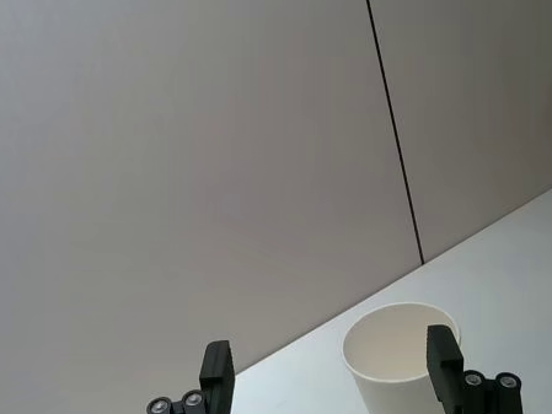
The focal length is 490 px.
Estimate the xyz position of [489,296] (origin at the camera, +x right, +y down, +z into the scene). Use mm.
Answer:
(238, 100, 527)

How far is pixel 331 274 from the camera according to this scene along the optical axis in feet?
1.87

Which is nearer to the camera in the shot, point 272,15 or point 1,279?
point 1,279

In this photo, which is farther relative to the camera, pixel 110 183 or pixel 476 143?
pixel 476 143

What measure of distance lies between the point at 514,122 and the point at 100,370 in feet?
1.94

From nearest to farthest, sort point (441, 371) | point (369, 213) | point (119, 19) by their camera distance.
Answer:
point (441, 371) < point (119, 19) < point (369, 213)

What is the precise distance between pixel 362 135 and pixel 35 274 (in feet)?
1.16

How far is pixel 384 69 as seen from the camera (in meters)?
0.54

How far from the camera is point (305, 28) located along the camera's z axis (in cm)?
48.7

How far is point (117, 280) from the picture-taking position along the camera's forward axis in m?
0.47

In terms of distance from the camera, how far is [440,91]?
57.8 cm

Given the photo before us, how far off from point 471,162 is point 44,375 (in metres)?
0.54

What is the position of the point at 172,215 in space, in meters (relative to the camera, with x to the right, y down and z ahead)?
(-0.099, 0.008, 0.476)

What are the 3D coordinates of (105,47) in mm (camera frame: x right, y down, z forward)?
(-145, -136, 416)

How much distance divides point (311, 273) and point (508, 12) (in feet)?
1.37

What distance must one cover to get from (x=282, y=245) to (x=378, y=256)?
134 millimetres

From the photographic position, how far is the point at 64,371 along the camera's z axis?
1.524 ft

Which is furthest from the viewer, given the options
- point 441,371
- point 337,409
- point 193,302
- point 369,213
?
point 369,213

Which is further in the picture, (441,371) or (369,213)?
(369,213)

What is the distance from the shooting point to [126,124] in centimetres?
43.8

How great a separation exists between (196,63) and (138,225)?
161 millimetres

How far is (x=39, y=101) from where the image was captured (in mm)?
406

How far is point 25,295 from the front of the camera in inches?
17.14
